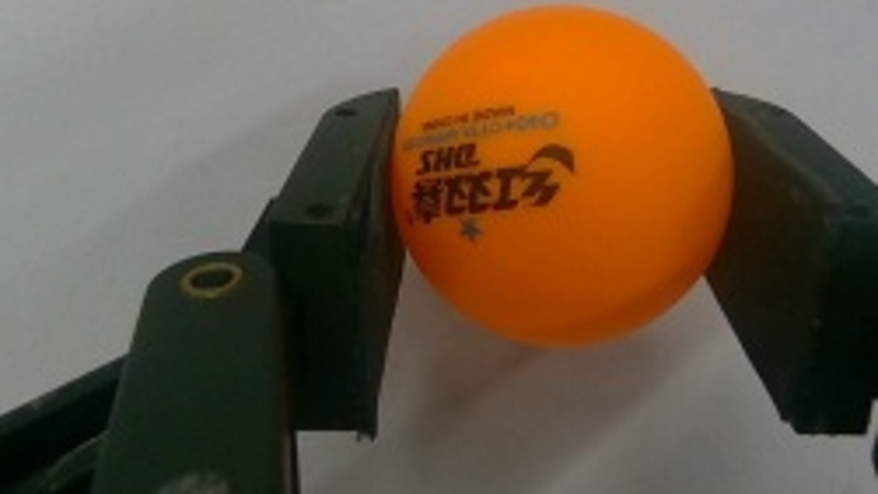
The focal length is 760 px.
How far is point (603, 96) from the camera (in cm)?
8.2
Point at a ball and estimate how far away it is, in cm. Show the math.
Pixel: (561, 166)
Endpoints: (442, 54), (679, 292)
Apparent span = √((679 - 442)² + (292 - 54)²) = 336 px
Physical span ≈ 3.8 cm
Depth = focal length × physical span / apparent span = 760 × 3.8 / 336 = 8.6 cm
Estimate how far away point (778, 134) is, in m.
0.09
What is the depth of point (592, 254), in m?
0.08
